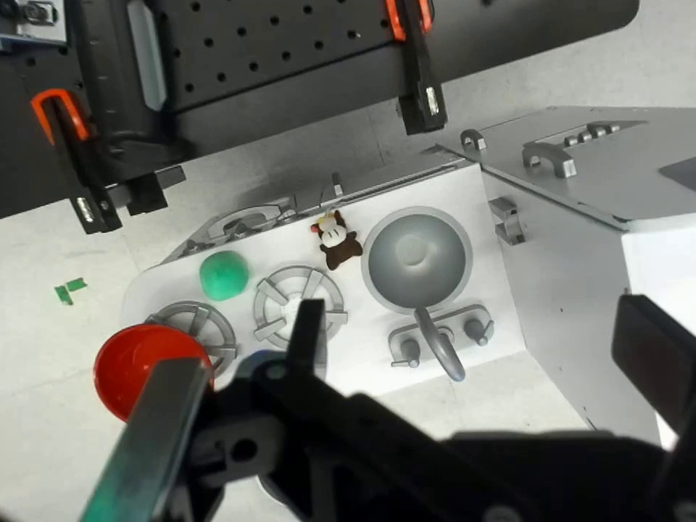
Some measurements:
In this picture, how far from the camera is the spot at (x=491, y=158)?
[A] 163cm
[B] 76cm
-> B
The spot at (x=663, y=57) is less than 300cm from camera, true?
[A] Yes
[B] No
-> A
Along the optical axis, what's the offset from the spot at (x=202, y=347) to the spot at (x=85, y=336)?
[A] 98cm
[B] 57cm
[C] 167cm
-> B
